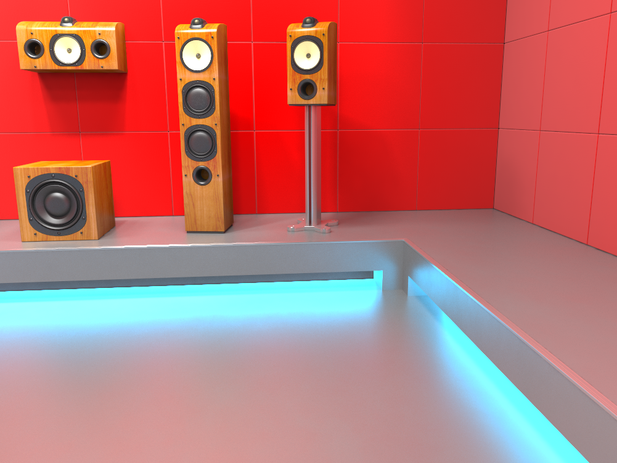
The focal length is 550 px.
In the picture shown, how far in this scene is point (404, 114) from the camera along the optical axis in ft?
10.8

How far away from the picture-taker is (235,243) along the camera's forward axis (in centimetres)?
257

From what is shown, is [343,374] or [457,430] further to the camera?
[343,374]

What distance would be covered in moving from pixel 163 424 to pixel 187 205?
4.71ft

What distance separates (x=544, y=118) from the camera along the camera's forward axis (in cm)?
284

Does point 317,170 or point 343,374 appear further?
point 317,170

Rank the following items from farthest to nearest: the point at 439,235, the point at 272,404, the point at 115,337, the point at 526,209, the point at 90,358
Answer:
1. the point at 526,209
2. the point at 439,235
3. the point at 115,337
4. the point at 90,358
5. the point at 272,404

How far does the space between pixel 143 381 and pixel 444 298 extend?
1.12m

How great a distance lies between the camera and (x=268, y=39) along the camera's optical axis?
313cm

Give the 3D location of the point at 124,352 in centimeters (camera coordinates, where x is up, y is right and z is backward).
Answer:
(-44, -67, -199)

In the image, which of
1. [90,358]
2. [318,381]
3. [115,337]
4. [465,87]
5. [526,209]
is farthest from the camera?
[465,87]

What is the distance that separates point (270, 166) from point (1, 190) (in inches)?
61.6

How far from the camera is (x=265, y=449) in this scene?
4.61 feet

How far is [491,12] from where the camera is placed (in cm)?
322

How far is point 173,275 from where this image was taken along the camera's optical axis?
2.56 meters

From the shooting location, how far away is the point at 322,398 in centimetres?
166

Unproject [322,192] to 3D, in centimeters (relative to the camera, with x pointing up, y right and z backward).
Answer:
(24, 9, -335)

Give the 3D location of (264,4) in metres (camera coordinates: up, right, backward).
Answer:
(1.28, -0.25, -3.09)

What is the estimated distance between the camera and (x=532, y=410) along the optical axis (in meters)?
1.59

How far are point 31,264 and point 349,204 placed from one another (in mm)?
1786

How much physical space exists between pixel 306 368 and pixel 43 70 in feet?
7.23

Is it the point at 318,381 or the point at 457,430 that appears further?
the point at 318,381

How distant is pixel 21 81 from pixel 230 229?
4.78ft
